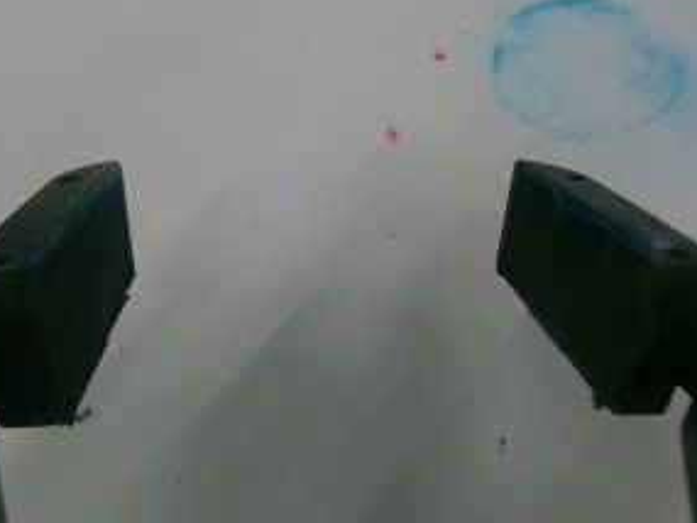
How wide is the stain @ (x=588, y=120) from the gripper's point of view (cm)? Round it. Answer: 5 cm or so.
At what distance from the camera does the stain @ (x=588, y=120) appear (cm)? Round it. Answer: 13 cm from the camera.
